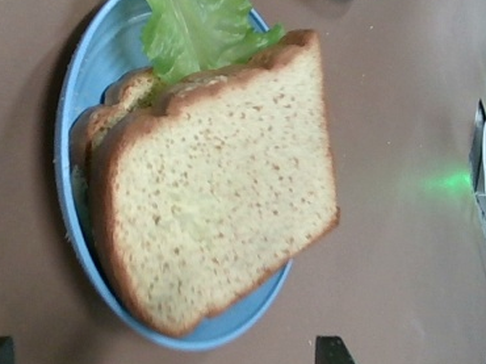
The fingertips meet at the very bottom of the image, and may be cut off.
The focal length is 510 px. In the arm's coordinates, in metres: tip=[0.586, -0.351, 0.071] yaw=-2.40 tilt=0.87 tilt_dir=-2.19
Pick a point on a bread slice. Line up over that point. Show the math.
Bread slice: pixel (213, 187)
Going straight down, the gripper lands at: (29, 310)
Gap right in the picture ≈ 0.067 m
Gap up in the picture ≈ 0.052 m
Picture right, in the arm's axes = (cos(yaw), sin(yaw)) = (cos(-2.40), sin(-2.40)) = (-0.737, -0.675)
Picture up, in the arm's axes = (-sin(yaw), cos(yaw)) = (0.675, -0.737)
Move = gap right × picture right + gap up × picture up = 0.067 × (-0.737, -0.675) + 0.052 × (0.675, -0.737) = (-0.014, -0.084) m
New position = tip + move = (0.586, -0.351) + (-0.014, -0.084) = (0.572, -0.435) m
Length of the move = √((-0.014)² + (-0.084)²) = 0.085 m
Lined up before the move (within 0.02 m)? 0.085 ≥ 0.02, so no
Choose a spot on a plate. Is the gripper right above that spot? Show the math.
Plate: pixel (108, 53)
Going straight down, the gripper lands at: (29, 310)
Gap right in the picture ≈ 0.039 m
Gap up in the picture ≈ 0.120 m
Picture right, in the arm's axes = (cos(yaw), sin(yaw)) = (cos(-2.40), sin(-2.40)) = (-0.737, -0.675)
Picture up, in the arm's axes = (-sin(yaw), cos(yaw)) = (0.675, -0.737)
Move = gap right × picture right + gap up × picture up = 0.039 × (-0.737, -0.675) + 0.120 × (0.675, -0.737) = (0.052, -0.115) m
New position = tip + move = (0.586, -0.351) + (0.052, -0.115) = (0.638, -0.466) m
Length of the move = √(0.052² + (-0.115)²) = 0.126 m
Lined up (within 0.02 m)? 0.126 ≥ 0.02, so no
